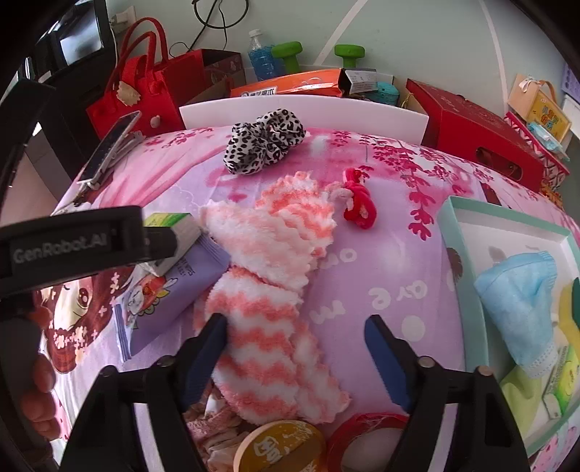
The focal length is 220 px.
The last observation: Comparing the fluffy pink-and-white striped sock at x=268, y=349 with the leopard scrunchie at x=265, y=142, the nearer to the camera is the fluffy pink-and-white striped sock.
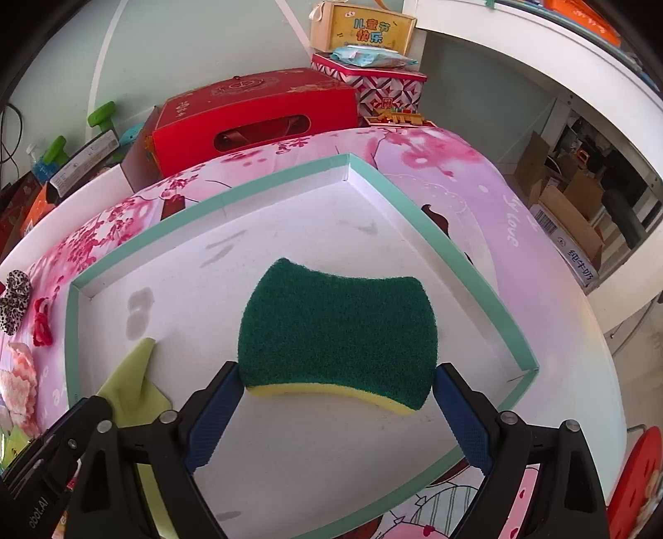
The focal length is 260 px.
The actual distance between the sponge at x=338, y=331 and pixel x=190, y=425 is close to 8 centimetres.
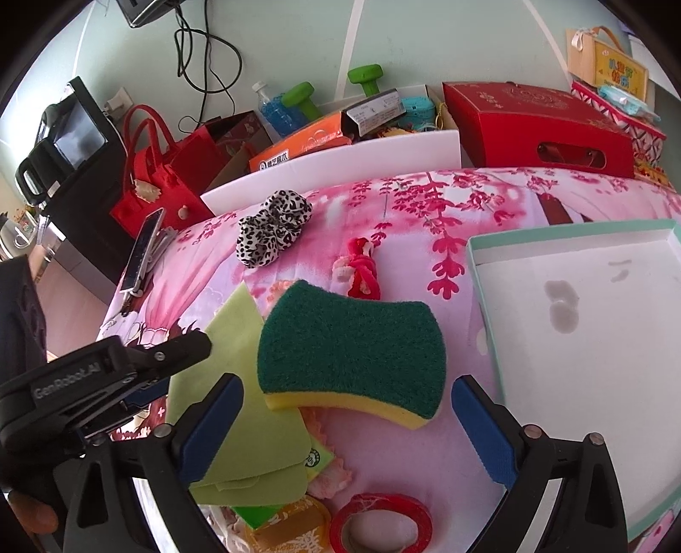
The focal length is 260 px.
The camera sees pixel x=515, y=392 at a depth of 13 centimetres.
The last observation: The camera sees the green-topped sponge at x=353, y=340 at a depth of 13 centimetres.
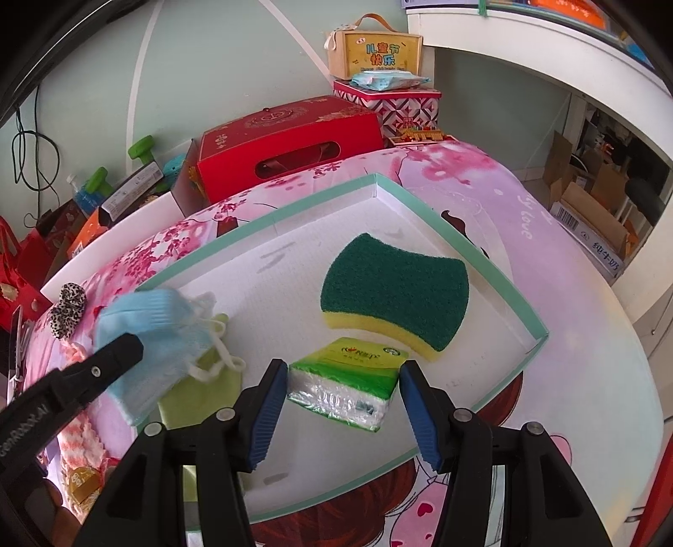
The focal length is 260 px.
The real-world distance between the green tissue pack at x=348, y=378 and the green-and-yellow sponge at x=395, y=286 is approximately 8 centimetres.
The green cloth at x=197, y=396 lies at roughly 16 centimetres from the camera.
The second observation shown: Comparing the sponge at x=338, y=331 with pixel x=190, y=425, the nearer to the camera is pixel x=190, y=425.
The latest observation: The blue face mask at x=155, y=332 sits 14 centimetres from the camera.
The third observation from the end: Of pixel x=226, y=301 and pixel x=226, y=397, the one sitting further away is pixel x=226, y=301.
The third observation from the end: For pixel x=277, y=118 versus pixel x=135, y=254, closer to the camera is pixel x=135, y=254.
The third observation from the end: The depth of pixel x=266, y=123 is 32 centimetres.
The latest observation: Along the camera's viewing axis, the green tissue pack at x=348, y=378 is 11 centimetres out.
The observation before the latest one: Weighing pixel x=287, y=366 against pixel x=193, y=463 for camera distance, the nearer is pixel x=193, y=463.
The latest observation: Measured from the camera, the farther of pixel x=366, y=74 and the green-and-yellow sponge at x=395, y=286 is pixel x=366, y=74.
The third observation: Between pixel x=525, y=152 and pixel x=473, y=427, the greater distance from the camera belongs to pixel x=525, y=152.
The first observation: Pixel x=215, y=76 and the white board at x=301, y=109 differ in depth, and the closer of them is the white board at x=301, y=109.
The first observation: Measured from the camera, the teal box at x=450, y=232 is 15 centimetres away.
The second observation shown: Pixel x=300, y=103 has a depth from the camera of 32 centimetres.
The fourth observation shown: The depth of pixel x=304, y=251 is 24 centimetres.
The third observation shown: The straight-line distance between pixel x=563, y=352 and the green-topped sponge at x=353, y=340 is 14 centimetres.
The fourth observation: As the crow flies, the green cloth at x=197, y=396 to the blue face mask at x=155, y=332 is 6 centimetres.
